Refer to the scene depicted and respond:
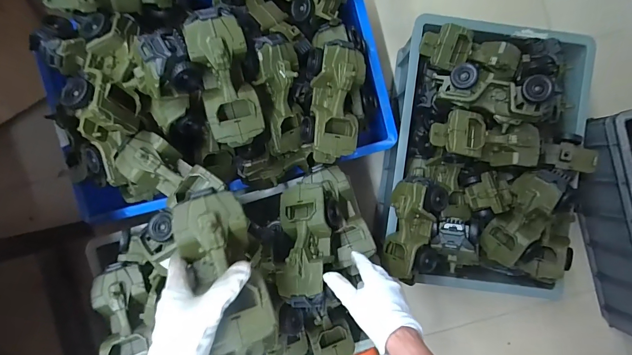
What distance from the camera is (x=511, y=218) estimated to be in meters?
0.66

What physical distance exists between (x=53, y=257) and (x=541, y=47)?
1032 millimetres

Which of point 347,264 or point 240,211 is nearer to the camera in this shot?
point 240,211

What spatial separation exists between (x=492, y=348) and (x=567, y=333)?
0.19 metres

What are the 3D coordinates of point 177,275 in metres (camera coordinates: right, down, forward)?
(-0.152, 0.107, 0.385)

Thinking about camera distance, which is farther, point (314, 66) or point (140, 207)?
point (140, 207)

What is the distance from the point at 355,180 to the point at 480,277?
34.5 cm

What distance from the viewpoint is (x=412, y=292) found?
0.82 metres

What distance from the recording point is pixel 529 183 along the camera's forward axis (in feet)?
2.01

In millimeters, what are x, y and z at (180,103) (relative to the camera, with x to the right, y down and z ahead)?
(-210, -114, 546)

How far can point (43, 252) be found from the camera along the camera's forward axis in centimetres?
70.2

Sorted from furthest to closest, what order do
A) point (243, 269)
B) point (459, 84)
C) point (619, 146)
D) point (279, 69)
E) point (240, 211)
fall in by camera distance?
point (619, 146)
point (459, 84)
point (279, 69)
point (240, 211)
point (243, 269)

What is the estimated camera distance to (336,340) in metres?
0.65

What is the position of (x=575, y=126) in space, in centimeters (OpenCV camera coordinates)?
(50.7, -10.0, 68.9)

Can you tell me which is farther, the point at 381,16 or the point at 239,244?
the point at 381,16

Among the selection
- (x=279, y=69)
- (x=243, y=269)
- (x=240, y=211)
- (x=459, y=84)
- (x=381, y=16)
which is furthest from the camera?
(x=381, y=16)

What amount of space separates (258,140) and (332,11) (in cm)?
25.6

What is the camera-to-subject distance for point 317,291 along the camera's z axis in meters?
0.49

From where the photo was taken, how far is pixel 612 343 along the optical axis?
0.85 m

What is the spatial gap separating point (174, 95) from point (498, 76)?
1.896 ft

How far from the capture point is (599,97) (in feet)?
2.90

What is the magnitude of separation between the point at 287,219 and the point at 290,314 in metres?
0.15

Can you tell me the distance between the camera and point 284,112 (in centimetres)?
58.3
